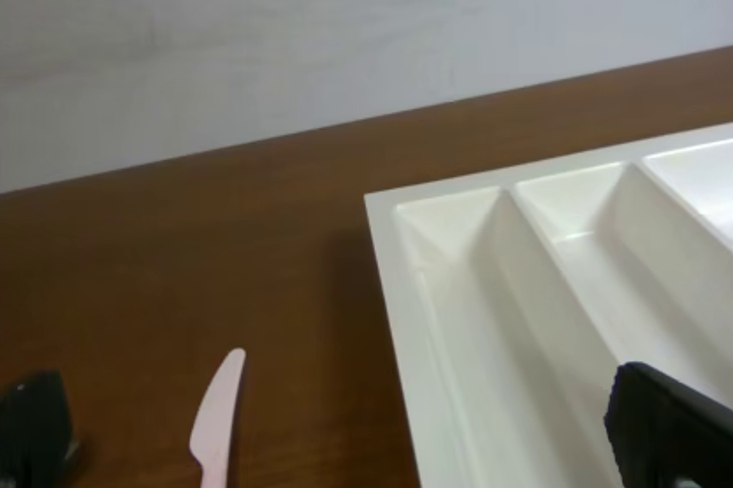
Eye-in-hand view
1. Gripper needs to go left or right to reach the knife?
Left, no doubt.
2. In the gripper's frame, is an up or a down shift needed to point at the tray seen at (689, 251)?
Shift down.
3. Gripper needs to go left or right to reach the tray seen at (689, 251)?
Right, no doubt.
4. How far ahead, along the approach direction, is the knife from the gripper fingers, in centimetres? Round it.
14 cm or so.
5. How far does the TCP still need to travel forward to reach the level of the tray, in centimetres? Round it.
20 cm or so.
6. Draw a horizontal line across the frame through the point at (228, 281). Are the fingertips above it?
No.
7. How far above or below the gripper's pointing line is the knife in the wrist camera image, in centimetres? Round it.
18 cm down in the wrist view.
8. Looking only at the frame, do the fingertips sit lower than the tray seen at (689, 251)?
Yes.
